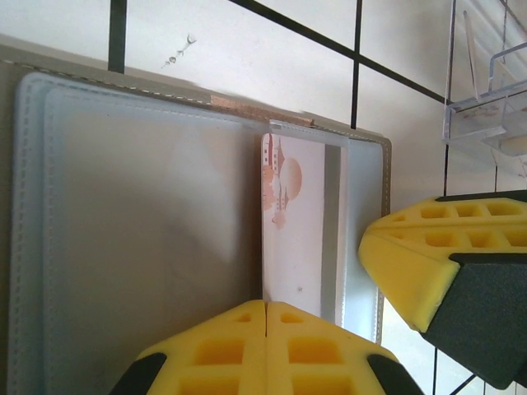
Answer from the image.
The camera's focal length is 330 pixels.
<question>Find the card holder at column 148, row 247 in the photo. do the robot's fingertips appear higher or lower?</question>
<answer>lower</answer>
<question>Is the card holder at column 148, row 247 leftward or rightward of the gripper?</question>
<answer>left</answer>
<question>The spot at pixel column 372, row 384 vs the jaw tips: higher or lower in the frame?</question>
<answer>lower</answer>
